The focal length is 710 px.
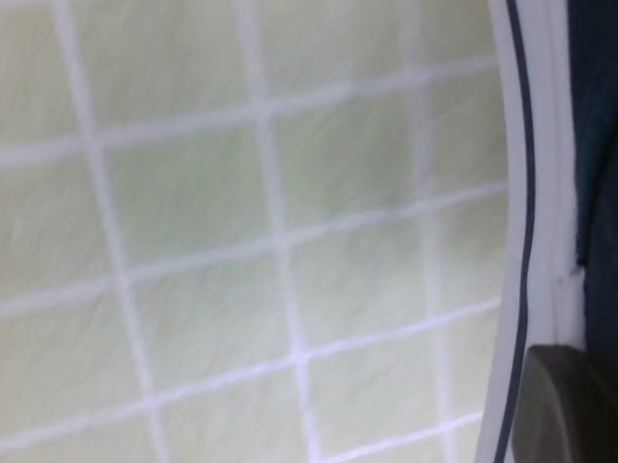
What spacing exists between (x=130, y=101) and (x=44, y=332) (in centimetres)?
7.3

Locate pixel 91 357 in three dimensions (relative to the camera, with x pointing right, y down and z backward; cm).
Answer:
(-6.6, 3.8, -21.6)

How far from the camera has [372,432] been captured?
25.1 cm

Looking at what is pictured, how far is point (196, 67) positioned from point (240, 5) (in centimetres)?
2.2

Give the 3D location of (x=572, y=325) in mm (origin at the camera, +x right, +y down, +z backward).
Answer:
(40, 14, -110)

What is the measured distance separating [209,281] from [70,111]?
0.065m

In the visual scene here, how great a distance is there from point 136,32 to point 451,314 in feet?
0.454

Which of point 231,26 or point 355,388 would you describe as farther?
point 355,388

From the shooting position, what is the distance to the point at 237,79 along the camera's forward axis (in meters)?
0.210

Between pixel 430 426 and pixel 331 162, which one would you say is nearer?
pixel 331 162

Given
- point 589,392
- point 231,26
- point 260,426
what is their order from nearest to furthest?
point 589,392 < point 231,26 < point 260,426

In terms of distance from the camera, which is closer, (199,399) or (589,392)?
(589,392)

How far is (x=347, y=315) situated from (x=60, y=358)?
0.298 feet

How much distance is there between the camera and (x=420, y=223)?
0.238 metres

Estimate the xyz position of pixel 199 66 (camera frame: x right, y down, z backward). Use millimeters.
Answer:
(-32, -48, -205)

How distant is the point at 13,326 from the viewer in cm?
20.7

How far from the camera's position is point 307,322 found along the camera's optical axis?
23.5 cm

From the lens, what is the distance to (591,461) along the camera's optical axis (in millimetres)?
87

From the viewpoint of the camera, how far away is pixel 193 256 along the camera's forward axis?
0.219 meters

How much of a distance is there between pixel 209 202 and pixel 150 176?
0.76 inches

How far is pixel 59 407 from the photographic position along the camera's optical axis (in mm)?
217

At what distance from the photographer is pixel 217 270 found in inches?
8.73

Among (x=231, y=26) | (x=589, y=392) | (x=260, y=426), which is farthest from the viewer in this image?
(x=260, y=426)
